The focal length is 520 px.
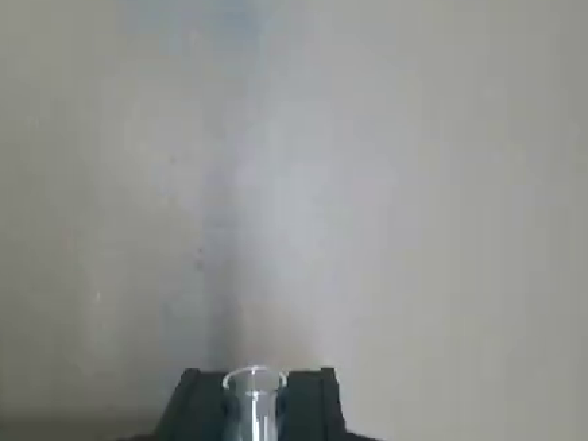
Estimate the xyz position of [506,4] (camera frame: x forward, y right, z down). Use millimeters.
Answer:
(339, 137, -140)

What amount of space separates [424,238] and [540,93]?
12.2 centimetres

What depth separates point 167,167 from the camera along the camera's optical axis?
305 millimetres

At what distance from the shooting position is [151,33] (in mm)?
314

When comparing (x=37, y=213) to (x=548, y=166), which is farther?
(x=548, y=166)

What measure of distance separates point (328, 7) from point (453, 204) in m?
0.145

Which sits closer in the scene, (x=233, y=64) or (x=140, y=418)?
(x=140, y=418)

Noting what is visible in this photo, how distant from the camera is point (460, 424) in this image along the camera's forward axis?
302 millimetres

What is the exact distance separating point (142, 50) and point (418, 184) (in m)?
0.184

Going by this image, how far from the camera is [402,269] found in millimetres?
310

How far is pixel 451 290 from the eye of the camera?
31.2 cm

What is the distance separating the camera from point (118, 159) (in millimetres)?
303

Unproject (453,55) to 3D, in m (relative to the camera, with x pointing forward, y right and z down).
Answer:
(0.331, 0.101, -0.104)

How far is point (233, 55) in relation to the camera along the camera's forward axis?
1.041 feet

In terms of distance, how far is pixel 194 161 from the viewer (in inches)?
12.09

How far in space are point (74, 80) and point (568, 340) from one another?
334 millimetres

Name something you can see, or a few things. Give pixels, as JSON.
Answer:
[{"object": "tube", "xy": [252, 436]}]
